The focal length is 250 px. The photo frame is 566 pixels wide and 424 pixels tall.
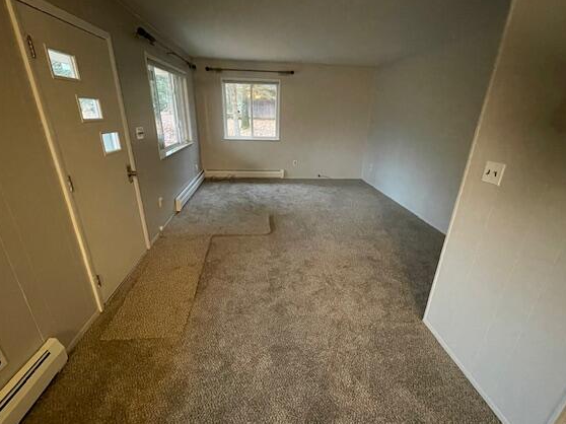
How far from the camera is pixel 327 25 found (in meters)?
2.85

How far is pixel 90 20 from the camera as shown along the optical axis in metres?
1.91

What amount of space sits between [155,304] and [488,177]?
2306mm

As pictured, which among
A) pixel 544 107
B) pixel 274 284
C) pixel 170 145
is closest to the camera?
pixel 544 107

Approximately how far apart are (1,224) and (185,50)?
413 cm

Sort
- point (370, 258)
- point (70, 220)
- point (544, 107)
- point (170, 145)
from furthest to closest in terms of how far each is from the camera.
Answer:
1. point (170, 145)
2. point (370, 258)
3. point (70, 220)
4. point (544, 107)

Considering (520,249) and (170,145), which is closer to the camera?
(520,249)

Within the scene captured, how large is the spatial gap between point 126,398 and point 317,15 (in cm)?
336

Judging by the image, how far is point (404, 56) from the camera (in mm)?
4060

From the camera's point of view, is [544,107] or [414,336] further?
[414,336]

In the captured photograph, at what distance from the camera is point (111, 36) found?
2150 millimetres

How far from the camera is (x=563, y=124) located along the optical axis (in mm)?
967

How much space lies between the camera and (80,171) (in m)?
1.71

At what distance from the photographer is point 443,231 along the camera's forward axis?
3.30m

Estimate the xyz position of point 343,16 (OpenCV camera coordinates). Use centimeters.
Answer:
(60, -192, 255)

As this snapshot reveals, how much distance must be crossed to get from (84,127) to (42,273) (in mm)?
980

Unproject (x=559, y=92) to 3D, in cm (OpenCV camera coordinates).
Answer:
(107, -46, 98)

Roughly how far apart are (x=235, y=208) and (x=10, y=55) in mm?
2892

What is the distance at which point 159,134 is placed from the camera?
3.25 meters

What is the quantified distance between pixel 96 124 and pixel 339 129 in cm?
464

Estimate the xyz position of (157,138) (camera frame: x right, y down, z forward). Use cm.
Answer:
(-150, -88, 309)

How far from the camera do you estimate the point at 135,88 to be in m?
2.57

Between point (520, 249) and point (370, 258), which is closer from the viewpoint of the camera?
point (520, 249)
